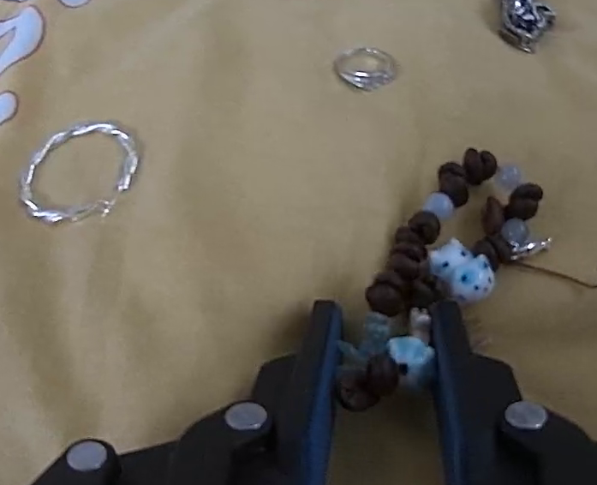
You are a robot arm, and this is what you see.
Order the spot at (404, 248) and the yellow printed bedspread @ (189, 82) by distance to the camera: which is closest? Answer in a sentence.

When the spot at (404, 248) and the yellow printed bedspread @ (189, 82) are compared by distance to the camera, the closer is the spot at (404, 248).

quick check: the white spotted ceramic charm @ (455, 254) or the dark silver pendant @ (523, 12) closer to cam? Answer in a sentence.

Between the white spotted ceramic charm @ (455, 254) and the dark silver pendant @ (523, 12), the one that comes first in depth is the white spotted ceramic charm.

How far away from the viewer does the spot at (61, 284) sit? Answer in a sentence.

The distance from the camera to the spot at (61, 284) is 126 mm.

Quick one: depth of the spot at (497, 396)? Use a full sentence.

The distance between the camera and the spot at (497, 396) comes out to 84 mm.

